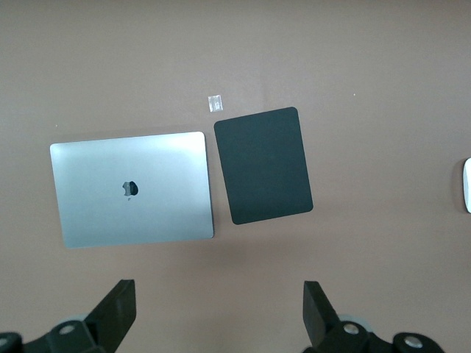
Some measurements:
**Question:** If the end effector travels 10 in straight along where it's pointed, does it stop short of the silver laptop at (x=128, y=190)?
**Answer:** Yes

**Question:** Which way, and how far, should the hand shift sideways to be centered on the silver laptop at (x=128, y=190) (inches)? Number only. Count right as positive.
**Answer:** -8.0

